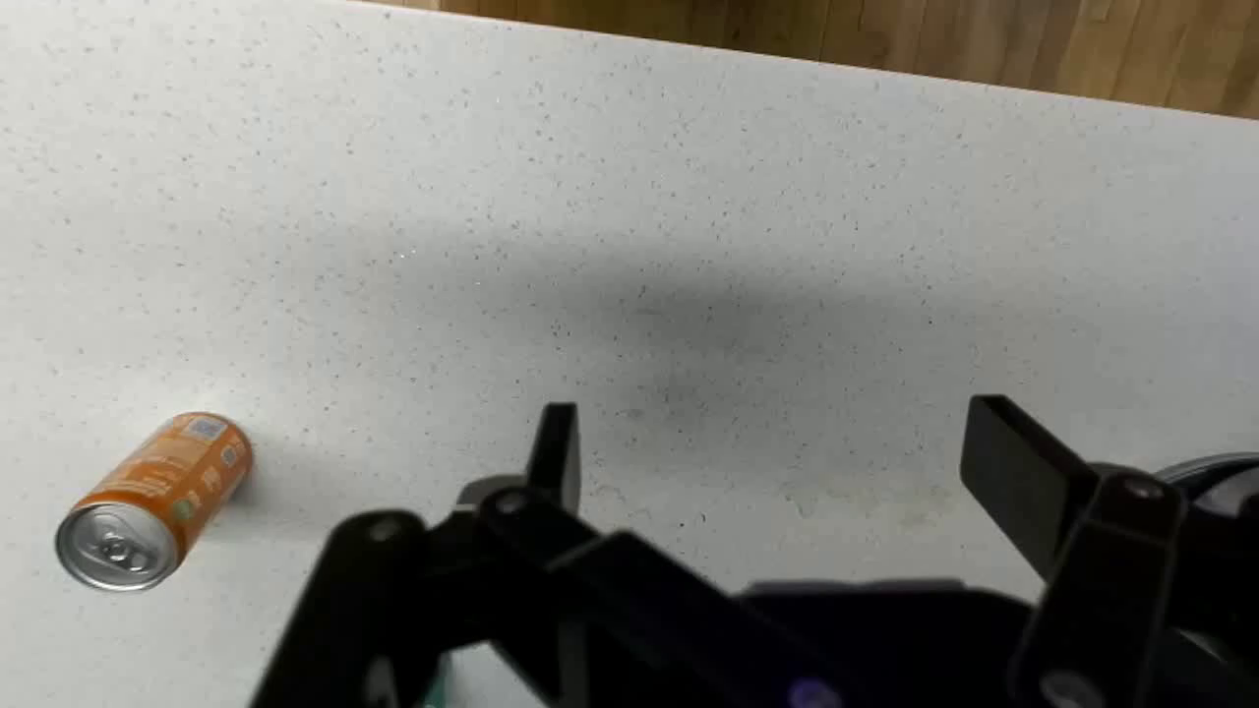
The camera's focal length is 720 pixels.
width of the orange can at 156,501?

57 mm.

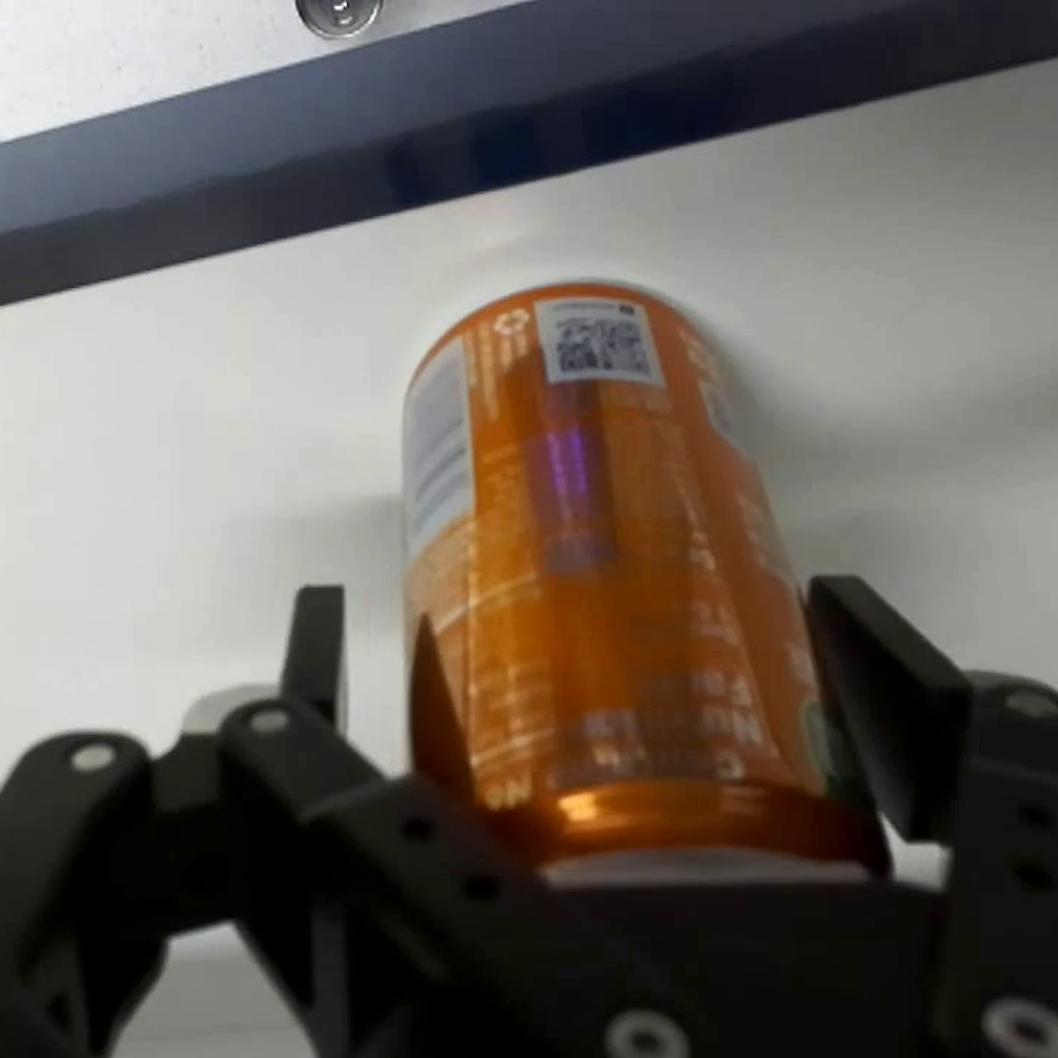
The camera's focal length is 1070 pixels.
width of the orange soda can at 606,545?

54 mm.

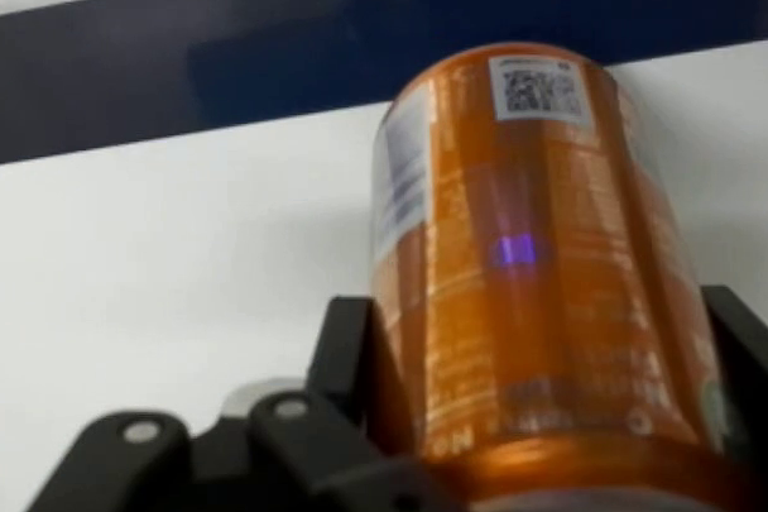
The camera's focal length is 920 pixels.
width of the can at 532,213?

52 mm.

